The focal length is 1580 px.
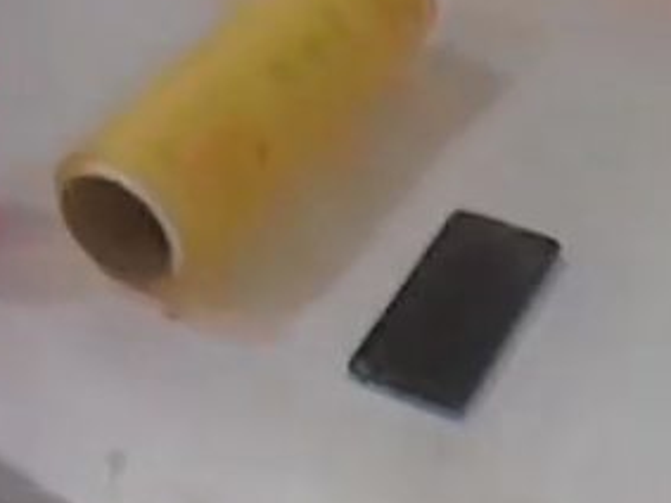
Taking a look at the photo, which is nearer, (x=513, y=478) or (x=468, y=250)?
(x=513, y=478)

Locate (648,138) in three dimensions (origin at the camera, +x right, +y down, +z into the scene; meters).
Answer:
(0.191, -0.069, 0.989)

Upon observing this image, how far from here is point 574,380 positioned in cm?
91.1

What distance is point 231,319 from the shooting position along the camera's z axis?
0.92 meters

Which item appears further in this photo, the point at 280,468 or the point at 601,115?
the point at 601,115

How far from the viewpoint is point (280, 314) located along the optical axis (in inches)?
36.57

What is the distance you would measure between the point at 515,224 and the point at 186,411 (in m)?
0.24

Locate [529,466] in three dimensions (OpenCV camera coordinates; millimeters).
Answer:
(105, 117, 873)

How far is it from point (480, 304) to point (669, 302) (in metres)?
0.11

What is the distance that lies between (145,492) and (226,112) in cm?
23.5

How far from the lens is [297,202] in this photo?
94.7 centimetres

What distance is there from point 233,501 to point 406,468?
3.84 inches

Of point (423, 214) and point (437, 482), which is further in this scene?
point (423, 214)

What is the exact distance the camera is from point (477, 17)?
3.454ft

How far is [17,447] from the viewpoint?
86.4 centimetres

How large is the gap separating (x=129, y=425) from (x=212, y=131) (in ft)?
0.60

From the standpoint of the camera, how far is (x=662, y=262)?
955 millimetres

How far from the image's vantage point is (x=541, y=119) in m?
1.00

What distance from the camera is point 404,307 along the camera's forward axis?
946 millimetres

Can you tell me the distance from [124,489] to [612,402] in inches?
10.89

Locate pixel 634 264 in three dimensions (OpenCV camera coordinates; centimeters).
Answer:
(17.7, 0.8, 95.6)
